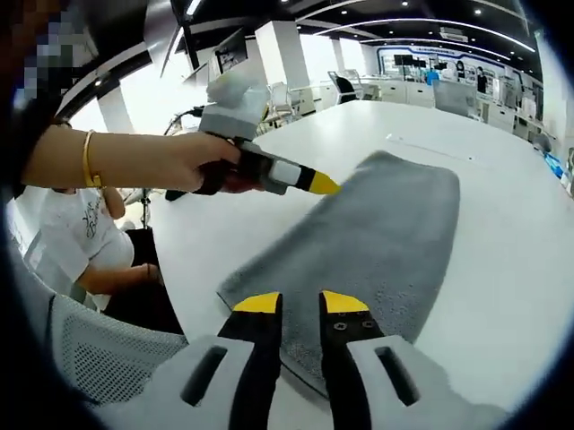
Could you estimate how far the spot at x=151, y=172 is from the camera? 14.0 cm
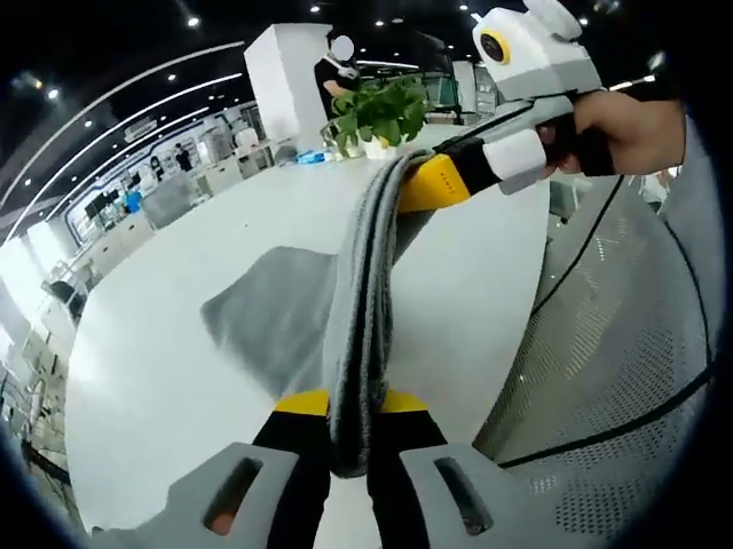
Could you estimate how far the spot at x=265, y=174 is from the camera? 100.2 cm
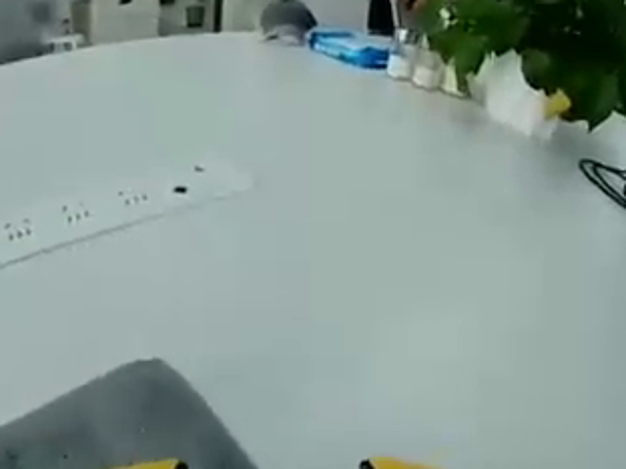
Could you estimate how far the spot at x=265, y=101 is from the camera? 47.9 cm
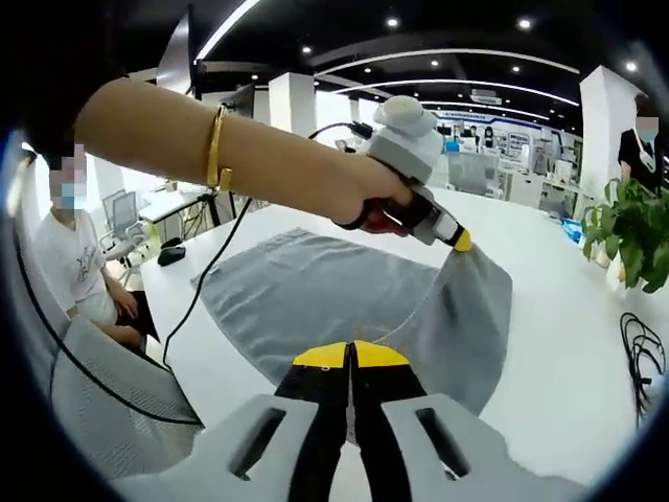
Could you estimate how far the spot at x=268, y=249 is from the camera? 52.3 cm
